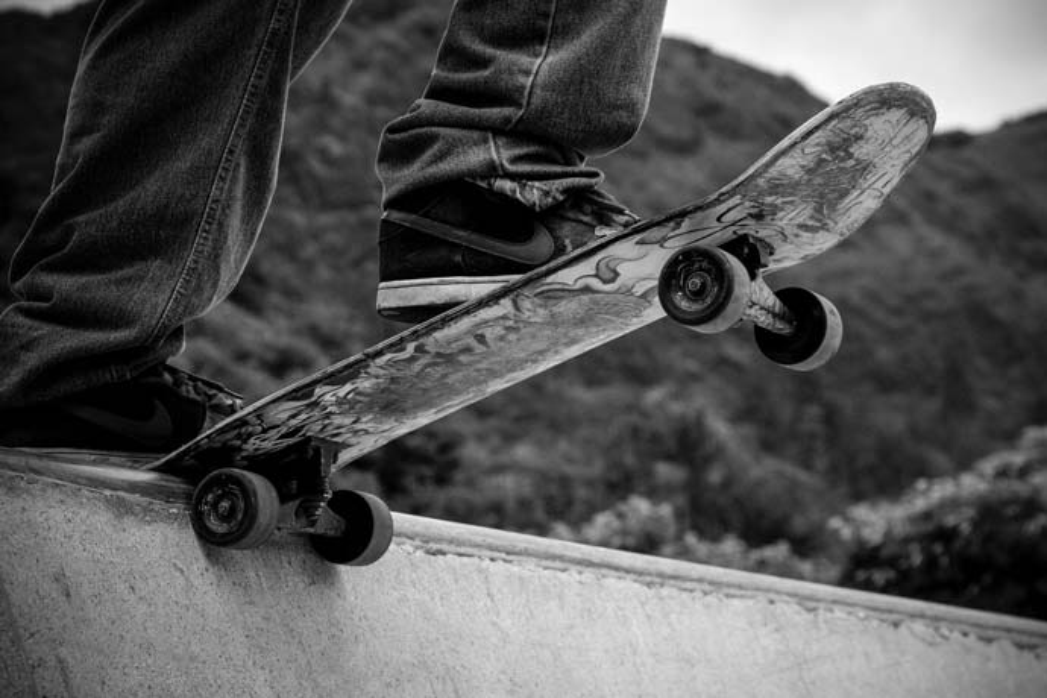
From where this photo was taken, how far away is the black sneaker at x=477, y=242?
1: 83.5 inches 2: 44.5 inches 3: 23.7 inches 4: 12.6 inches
2
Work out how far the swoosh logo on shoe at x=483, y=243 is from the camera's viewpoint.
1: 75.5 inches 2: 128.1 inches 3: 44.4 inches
3
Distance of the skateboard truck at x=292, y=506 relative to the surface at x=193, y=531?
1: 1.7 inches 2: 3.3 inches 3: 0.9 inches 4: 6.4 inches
2
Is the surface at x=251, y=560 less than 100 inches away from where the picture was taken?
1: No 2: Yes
2
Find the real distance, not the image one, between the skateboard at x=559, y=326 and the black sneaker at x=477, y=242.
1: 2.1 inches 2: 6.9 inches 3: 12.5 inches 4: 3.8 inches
4
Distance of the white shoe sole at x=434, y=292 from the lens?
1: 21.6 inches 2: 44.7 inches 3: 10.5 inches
2
